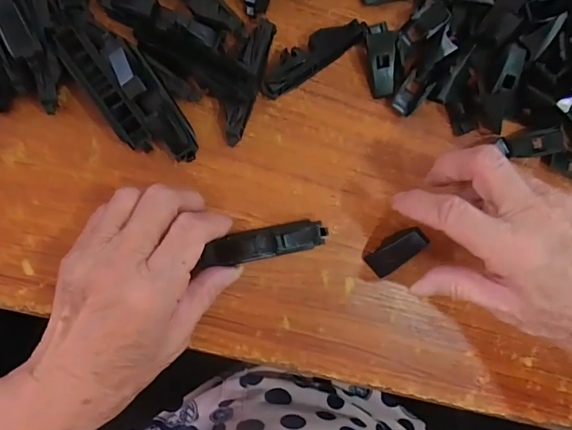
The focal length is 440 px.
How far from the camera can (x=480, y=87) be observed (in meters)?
0.300

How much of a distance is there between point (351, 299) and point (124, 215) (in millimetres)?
155

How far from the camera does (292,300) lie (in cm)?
28.6

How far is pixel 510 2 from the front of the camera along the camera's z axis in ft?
0.985

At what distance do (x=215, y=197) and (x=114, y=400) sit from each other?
12.6cm

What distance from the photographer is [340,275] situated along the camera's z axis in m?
0.293

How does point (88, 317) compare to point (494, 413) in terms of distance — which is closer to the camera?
point (88, 317)

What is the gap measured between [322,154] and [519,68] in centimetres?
14.4

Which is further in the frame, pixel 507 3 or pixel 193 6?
pixel 507 3

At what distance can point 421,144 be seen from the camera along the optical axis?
1.006 ft

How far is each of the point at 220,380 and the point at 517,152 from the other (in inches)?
11.59

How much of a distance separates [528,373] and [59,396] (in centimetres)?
30.2

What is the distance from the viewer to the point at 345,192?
297 mm

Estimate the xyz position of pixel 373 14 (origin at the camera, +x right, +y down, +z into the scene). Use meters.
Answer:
(0.060, -0.138, 0.302)

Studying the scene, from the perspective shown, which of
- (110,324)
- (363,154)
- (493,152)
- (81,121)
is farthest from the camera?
(363,154)

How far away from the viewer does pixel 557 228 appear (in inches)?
8.85

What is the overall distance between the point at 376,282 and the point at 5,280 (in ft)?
0.752

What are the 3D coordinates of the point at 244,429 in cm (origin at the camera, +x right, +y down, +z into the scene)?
(-2.9, 15.1, 30.9)

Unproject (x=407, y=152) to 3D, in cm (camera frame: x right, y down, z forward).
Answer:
(8.4, -4.3, 30.6)

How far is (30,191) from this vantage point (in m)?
0.260

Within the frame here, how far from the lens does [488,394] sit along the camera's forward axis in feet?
1.012

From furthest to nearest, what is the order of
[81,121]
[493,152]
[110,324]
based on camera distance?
[81,121] → [493,152] → [110,324]

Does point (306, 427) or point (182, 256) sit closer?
point (182, 256)
